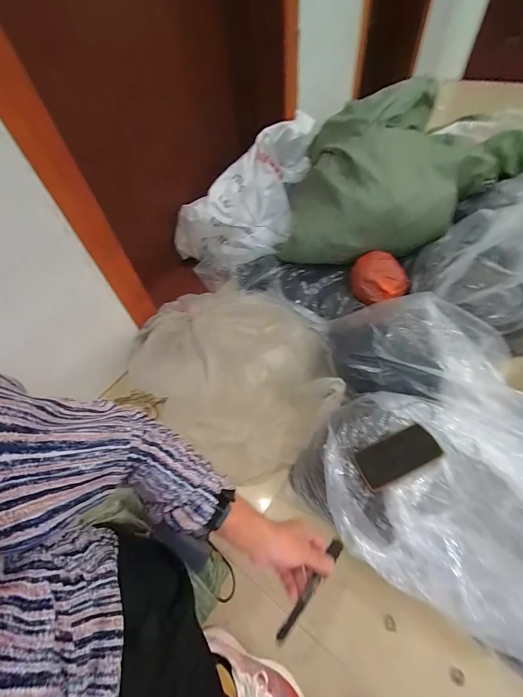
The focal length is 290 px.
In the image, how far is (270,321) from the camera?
0.926m

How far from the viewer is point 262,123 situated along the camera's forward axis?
110.4 centimetres

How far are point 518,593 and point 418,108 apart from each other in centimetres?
134.5

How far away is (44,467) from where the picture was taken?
176 millimetres

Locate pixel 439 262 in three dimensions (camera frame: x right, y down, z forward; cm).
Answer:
(56.6, -27.3, 92.9)

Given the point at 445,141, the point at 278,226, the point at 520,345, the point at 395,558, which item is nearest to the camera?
the point at 395,558

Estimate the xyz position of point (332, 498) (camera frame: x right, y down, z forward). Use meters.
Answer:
(0.136, 0.289, 0.564)

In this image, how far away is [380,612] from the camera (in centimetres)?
58.5

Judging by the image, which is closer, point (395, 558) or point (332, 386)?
point (395, 558)

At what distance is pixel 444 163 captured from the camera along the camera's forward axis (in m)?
0.996

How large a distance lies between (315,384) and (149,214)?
0.718m

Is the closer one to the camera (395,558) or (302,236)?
(395,558)

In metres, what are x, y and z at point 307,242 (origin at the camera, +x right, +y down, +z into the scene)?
(0.156, -0.363, 0.999)

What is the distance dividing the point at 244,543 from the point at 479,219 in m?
1.121

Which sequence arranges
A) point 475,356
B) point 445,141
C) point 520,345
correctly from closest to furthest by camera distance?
point 475,356, point 520,345, point 445,141

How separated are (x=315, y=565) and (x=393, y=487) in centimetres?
23.6

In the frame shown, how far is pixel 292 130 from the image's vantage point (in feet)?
3.512

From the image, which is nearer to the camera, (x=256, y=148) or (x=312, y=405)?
(x=312, y=405)

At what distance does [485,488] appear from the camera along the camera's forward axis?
1.722 ft

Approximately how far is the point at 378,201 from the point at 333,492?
0.880 meters

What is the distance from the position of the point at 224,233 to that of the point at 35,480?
1078 millimetres

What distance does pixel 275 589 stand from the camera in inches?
24.67

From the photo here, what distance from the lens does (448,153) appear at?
3.198ft
